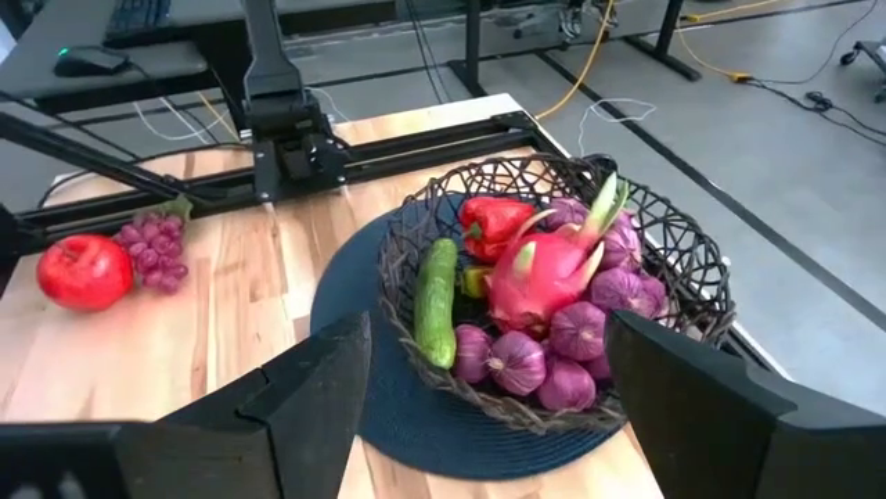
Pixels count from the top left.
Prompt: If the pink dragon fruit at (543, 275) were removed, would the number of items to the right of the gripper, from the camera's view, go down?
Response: Yes.

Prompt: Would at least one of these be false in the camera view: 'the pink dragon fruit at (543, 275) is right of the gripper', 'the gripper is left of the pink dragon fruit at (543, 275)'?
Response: No.

